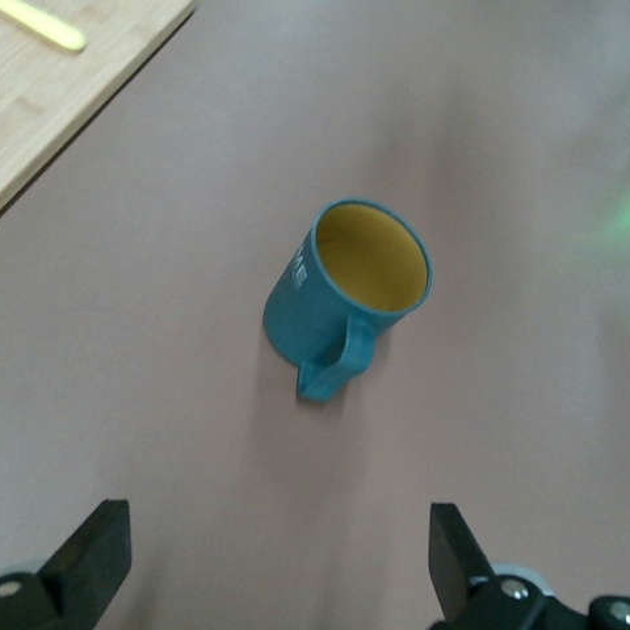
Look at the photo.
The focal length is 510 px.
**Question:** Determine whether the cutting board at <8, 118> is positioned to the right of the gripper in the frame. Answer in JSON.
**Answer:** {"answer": false}

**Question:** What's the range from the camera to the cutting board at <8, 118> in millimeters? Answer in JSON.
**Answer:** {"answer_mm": 336}

